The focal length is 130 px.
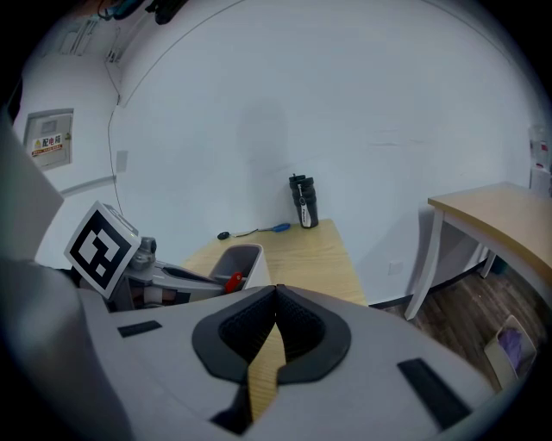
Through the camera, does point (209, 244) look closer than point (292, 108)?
No

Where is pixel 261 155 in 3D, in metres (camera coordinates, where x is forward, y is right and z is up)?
(0.478, -0.061, 0.255)

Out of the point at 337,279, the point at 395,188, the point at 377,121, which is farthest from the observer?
the point at 395,188

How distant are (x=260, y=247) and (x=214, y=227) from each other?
0.518m

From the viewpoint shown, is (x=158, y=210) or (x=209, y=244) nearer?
(x=209, y=244)

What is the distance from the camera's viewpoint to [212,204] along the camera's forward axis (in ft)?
1.980

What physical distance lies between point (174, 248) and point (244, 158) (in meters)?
0.844

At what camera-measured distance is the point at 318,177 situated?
1.520 ft

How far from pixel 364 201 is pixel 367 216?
0.212 ft

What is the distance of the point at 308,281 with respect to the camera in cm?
23.6

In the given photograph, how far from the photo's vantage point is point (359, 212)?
47.1cm

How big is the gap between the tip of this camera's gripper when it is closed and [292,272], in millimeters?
182

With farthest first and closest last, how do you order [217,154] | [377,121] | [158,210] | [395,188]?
1. [158,210]
2. [217,154]
3. [395,188]
4. [377,121]

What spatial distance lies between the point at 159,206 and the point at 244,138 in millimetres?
754

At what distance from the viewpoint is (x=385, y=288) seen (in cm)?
56.4

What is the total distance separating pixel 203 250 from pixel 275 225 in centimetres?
34.1

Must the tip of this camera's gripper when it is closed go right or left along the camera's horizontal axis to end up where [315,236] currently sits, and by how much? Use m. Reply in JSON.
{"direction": "right", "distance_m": 0.127}

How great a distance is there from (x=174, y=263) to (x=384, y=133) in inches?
59.59

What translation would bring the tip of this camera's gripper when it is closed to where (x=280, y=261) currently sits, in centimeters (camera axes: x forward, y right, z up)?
(21.8, 1.6, -5.2)

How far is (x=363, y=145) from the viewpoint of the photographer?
1.257 ft

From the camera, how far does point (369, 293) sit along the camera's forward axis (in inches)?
23.52

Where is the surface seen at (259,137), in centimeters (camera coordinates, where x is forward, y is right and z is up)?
(45.3, -7.1, 32.2)

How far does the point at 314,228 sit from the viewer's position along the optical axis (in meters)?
0.456

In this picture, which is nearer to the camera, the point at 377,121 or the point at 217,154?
the point at 377,121

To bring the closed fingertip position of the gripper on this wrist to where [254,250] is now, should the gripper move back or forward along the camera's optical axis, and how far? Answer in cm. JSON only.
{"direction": "forward", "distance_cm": 13.2}

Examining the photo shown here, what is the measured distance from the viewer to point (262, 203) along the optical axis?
1.798 feet

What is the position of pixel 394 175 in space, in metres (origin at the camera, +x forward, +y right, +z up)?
(0.388, 0.451, 0.174)
